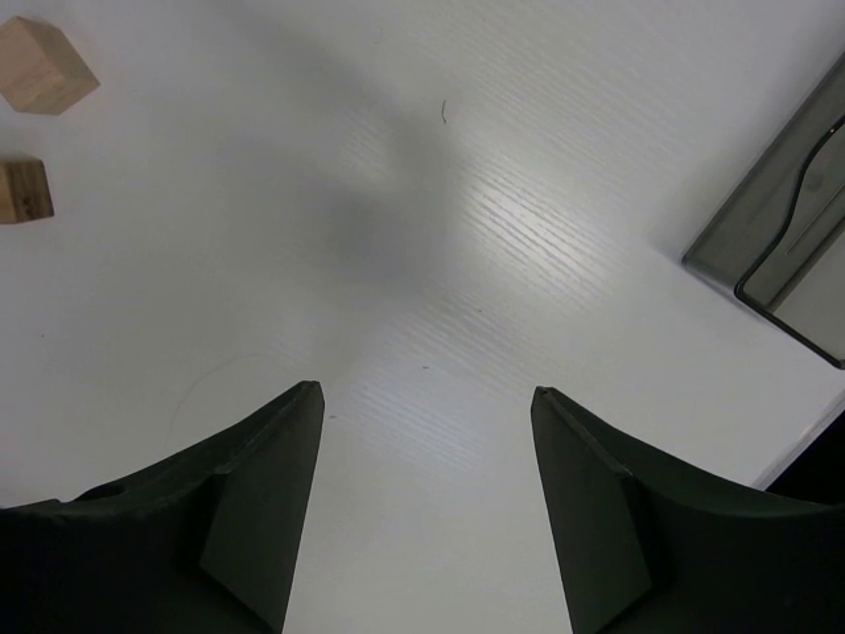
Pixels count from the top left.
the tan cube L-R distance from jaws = 6.8 inches to the left
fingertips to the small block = 9.9 inches
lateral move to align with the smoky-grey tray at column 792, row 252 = 8.5 inches to the right
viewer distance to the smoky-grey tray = 11.9 inches
